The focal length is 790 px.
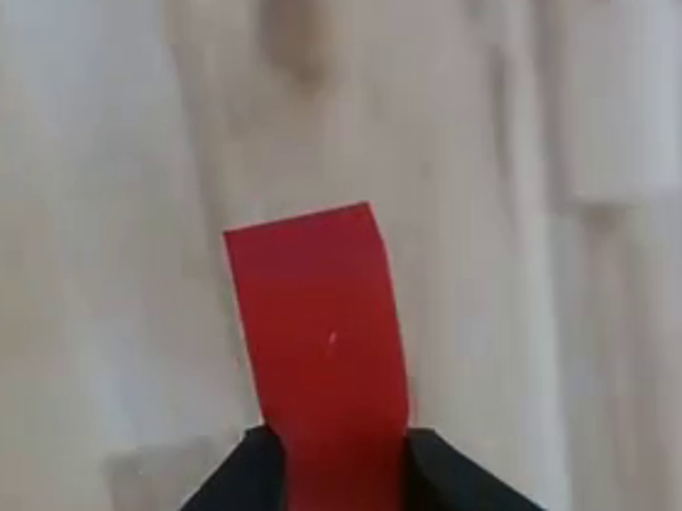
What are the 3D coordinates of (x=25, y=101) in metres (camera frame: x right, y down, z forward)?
(-0.073, -0.036, 0.181)

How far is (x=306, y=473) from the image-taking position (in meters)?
0.095

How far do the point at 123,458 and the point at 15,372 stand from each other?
0.035 meters

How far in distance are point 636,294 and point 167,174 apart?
138 mm

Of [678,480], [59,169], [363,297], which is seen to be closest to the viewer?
[363,297]

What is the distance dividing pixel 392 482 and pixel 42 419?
0.403 feet

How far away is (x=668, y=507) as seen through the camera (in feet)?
0.816

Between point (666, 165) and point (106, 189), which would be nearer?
point (106, 189)

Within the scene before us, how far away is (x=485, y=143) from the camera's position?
0.217 metres

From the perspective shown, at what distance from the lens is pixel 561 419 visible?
0.766 ft

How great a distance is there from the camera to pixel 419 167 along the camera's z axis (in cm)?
21.2

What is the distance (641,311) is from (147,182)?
0.478 ft

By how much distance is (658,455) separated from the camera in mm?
245

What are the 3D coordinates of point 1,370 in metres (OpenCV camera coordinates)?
(-0.083, 0.028, 0.185)

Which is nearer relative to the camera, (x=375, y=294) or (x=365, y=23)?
(x=375, y=294)

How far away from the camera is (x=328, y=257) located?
0.093 metres

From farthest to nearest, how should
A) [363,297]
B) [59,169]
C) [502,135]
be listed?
[502,135], [59,169], [363,297]

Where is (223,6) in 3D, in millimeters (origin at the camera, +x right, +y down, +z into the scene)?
(-28, -59, 193)

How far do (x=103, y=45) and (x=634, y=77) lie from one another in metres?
0.142

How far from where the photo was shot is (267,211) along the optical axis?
20.1cm

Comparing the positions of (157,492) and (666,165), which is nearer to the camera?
(157,492)

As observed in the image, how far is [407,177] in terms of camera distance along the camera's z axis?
21.1 cm

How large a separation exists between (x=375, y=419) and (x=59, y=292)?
0.117 meters
